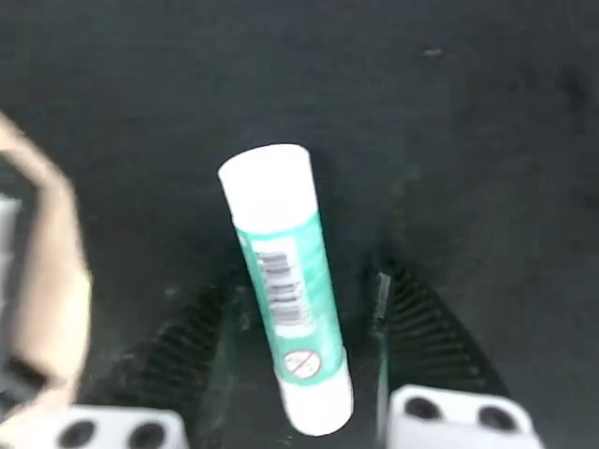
What is the distance between the camera and the glue stick located at (282,282)?
Options: 110 mm | 63 mm | 193 mm | 36 mm
Answer: 110 mm
Pixel (502,247) vs pixel (103,102): is the first one farther from the camera?
Options: Yes | No
Answer: Yes
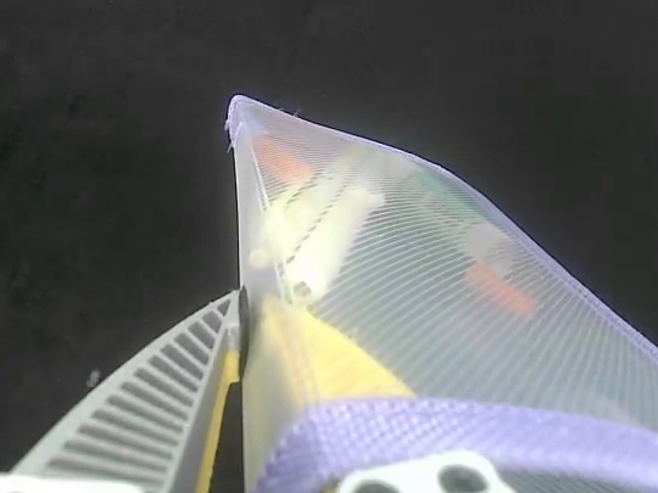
What is the distance between the camera and pixel (512,100)?
Options: 297 mm | 176 mm
Answer: 297 mm
Pixel (191,465) vs pixel (502,139): is the first one farther from the camera?
Options: Yes | No
Answer: No
